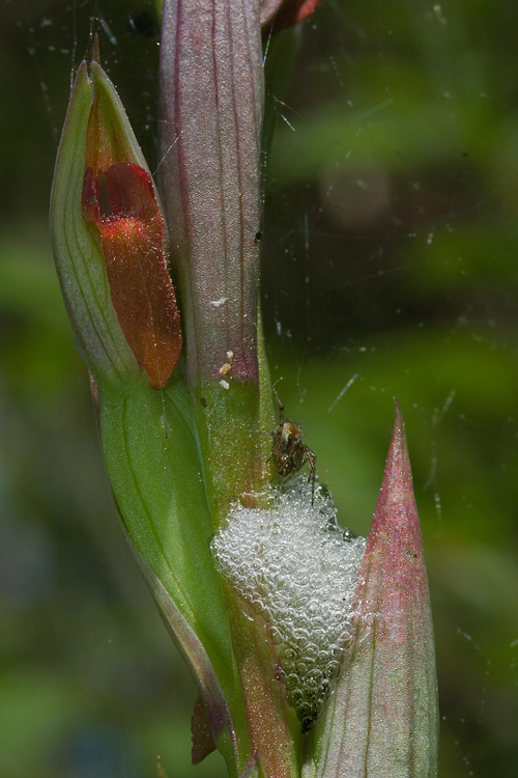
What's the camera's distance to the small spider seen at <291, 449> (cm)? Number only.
7.9
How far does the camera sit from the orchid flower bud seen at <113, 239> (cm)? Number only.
7.5
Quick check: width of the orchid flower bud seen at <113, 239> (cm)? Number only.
0.8
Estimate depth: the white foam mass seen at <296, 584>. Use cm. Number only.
8.0
